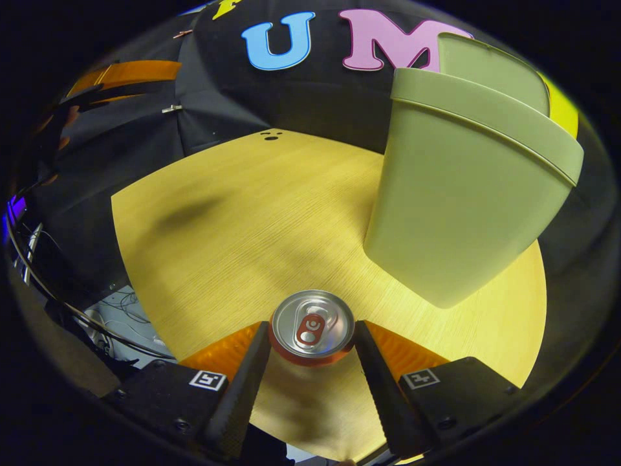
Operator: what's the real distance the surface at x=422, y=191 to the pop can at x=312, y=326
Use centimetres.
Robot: Approximately 17.1 centimetres.
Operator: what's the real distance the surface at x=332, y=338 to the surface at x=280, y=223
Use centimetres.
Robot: Approximately 26.8 centimetres.
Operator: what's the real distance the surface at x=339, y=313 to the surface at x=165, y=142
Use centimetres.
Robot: Approximately 98.4 centimetres.
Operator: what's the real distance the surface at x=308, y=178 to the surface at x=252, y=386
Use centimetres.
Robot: Approximately 46.2 centimetres.
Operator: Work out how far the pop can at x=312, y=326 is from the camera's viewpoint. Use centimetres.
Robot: Approximately 11.8 centimetres.
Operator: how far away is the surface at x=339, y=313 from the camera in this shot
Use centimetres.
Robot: Approximately 12.6 centimetres.
